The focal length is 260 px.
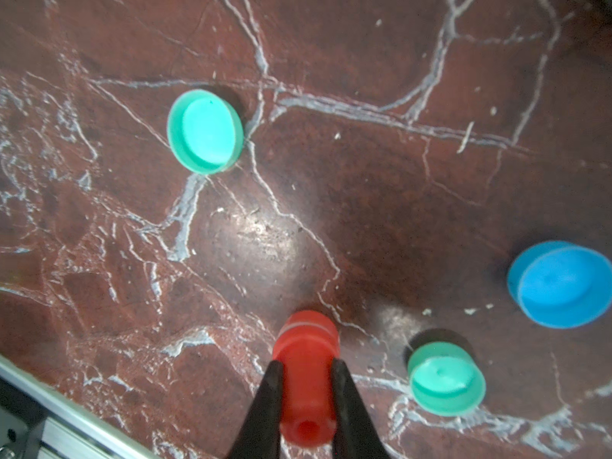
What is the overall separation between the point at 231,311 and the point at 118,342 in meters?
0.071

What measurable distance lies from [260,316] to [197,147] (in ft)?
0.235

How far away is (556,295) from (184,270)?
145mm

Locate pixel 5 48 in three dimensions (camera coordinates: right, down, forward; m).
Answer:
(-0.125, -0.071, 0.105)

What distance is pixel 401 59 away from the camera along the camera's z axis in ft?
0.267

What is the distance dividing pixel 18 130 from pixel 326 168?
0.140 m

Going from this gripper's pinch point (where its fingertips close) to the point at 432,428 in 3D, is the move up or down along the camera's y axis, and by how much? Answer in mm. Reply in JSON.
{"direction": "down", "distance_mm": 33}

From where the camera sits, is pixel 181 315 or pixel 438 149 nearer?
pixel 438 149

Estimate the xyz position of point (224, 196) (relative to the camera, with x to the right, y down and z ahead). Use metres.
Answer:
(-0.033, -0.013, 0.105)

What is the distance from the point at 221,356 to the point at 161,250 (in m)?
0.056

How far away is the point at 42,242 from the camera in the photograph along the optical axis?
129 millimetres

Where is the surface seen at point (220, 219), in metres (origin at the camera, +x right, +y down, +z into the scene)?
(-0.036, -0.004, 0.108)

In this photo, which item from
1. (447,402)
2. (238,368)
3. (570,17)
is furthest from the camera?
(238,368)

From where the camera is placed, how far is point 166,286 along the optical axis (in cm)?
12.2

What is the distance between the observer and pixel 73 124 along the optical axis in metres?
0.109

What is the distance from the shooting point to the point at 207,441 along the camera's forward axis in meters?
0.145

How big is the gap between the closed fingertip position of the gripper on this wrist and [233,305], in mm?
43

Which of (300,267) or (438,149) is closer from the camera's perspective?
(438,149)

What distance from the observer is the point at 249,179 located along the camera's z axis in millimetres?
101

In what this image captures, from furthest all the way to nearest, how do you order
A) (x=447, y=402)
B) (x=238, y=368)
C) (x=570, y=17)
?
(x=238, y=368) > (x=447, y=402) > (x=570, y=17)

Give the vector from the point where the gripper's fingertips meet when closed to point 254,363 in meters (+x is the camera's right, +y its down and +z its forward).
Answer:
(-0.025, 0.011, 0.029)

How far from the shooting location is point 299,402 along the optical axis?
0.076 metres

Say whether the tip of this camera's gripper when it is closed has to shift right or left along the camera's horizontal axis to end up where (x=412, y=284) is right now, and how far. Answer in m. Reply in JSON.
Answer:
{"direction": "right", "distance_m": 0.041}

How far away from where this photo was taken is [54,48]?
10.1 centimetres

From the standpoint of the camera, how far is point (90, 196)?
0.383 ft

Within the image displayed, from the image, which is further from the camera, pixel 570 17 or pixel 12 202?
pixel 12 202

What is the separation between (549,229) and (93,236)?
186 mm
